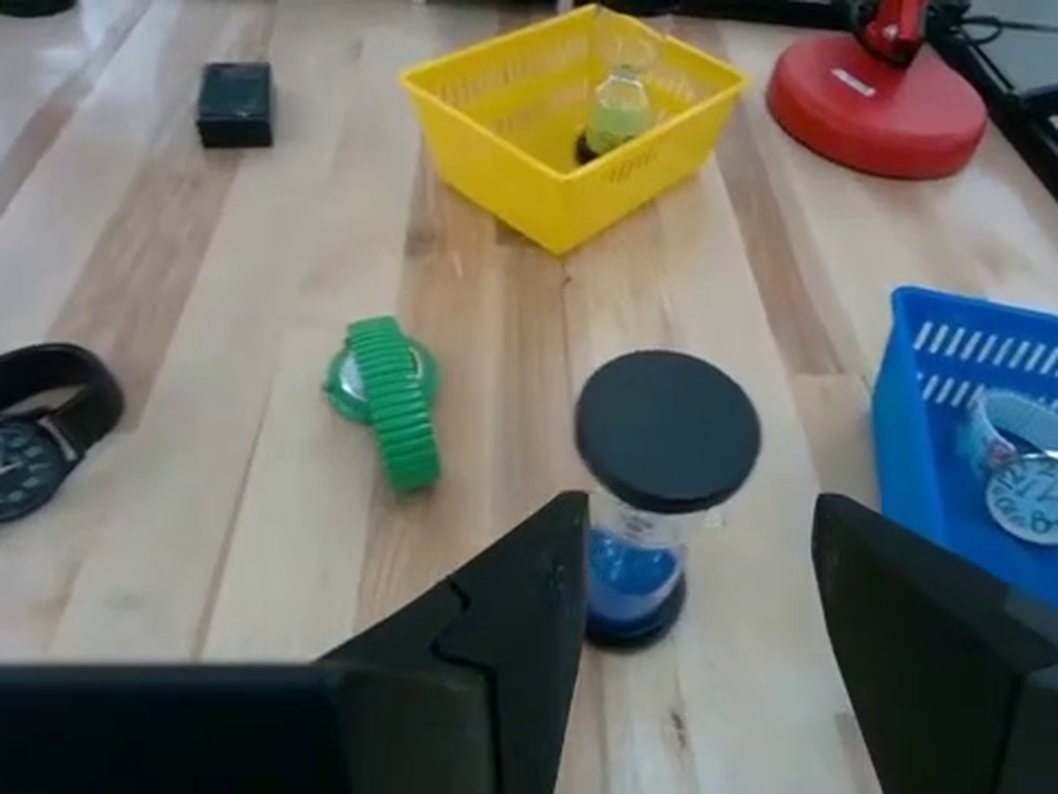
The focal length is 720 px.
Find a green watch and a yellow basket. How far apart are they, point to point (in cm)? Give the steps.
Green watch: pixel (382, 373), depth ≈ 24.8 cm
Yellow basket: pixel (499, 95), depth ≈ 38.6 cm
Gap in the image plane ≈ 15.7 cm
Depth gap = 38.6 − 24.8 = 13.8 cm
Straight-line distance = √(gap in the image plane² + depth gap²) = √(15.7² + 13.8²) = 20.9 cm
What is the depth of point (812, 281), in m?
0.375
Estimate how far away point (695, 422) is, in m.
0.176
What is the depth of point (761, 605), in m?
0.255
